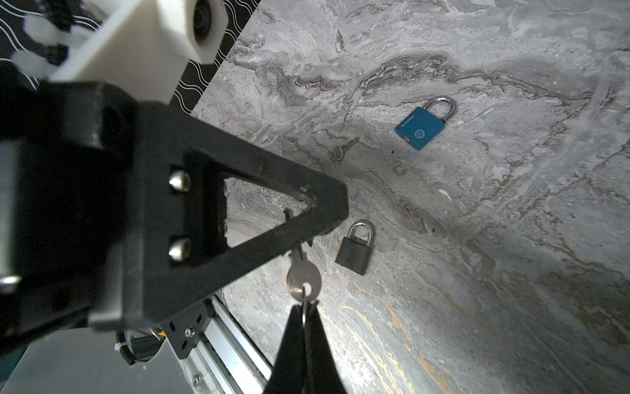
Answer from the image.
Report the vector from the camera to the padlock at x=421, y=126 as three numbers in meters, with axes x right, y down, z forward.
Answer: [0.129, -0.067, 0.241]
I need the 3D location of the key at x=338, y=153 in the camera's coordinate frame (x right, y down, z forward). What is it in meters?
Answer: [0.045, -0.047, 0.292]
